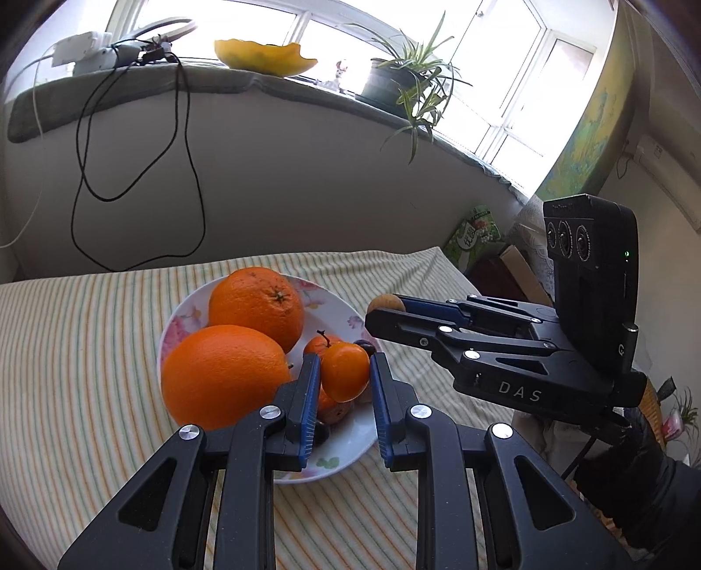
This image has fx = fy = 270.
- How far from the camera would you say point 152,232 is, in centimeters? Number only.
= 37.0
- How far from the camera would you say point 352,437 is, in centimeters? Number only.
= 17.0
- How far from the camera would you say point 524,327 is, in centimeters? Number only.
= 14.7
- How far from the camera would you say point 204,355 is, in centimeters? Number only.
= 11.4
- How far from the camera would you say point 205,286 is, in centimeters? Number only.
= 20.1
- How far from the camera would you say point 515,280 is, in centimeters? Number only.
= 74.0
